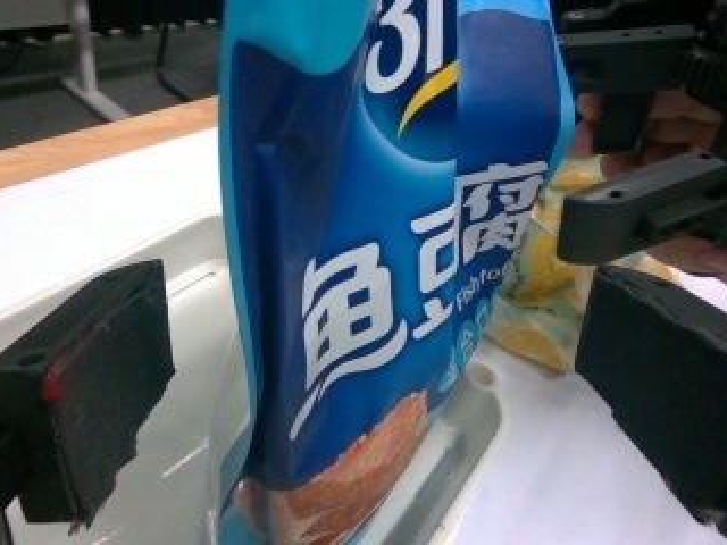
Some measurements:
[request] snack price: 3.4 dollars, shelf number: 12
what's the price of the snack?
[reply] the snack costs 3.4 dollars.
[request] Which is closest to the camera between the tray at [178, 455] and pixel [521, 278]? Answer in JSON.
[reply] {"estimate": "tray at [178, 455]"}
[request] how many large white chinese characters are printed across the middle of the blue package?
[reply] there are two large white characters.
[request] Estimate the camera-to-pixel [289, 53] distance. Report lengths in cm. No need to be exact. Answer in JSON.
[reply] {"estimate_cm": 8}
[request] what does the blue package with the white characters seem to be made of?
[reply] it looks like shiny, flexible plastic.
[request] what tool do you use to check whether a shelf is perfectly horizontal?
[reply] a spirit level
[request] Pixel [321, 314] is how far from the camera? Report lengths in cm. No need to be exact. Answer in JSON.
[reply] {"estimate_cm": 11}
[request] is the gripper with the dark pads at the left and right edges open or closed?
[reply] open, pads spread apart
